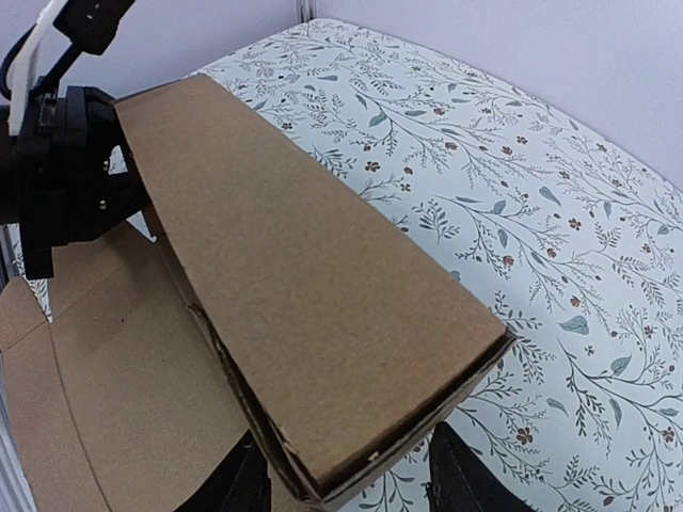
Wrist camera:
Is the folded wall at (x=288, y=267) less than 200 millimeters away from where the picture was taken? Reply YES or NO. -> YES.
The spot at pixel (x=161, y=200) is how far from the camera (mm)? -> 87 millimeters.
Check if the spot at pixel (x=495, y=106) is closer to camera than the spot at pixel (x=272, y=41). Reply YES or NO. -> YES.
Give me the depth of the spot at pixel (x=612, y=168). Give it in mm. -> 403 millimeters.
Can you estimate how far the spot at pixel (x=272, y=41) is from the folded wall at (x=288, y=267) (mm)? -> 674 millimeters.
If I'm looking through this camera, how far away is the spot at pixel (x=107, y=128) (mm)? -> 130 millimeters.
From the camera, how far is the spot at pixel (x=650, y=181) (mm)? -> 392 millimeters.
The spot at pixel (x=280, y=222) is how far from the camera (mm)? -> 82 millimeters.
